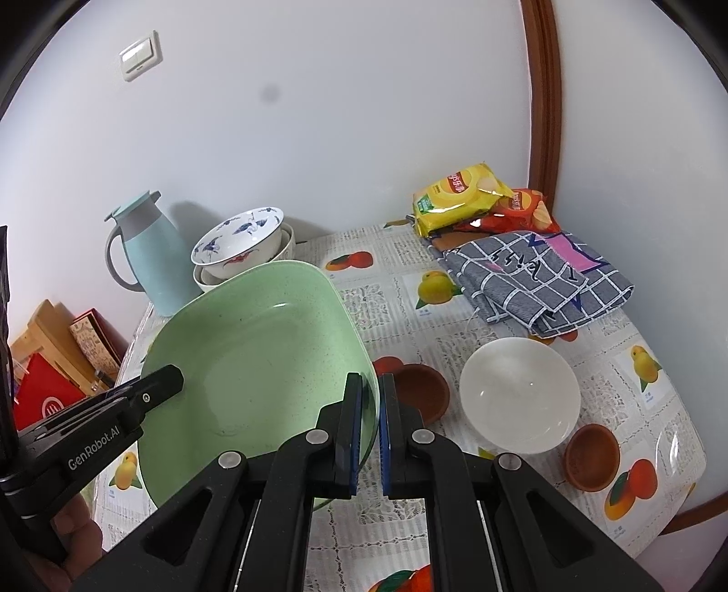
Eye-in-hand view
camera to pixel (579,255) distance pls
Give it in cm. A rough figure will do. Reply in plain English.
Somewhere near 36 centimeters.
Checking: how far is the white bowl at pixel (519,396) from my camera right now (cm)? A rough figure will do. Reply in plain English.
Maybe 26 centimeters.
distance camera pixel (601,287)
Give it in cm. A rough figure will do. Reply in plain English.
Estimated at 31 centimeters.
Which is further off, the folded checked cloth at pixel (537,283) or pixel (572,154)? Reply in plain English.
Pixel (572,154) is the farther one.
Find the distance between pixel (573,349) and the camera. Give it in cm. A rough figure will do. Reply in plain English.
Around 29 centimeters.
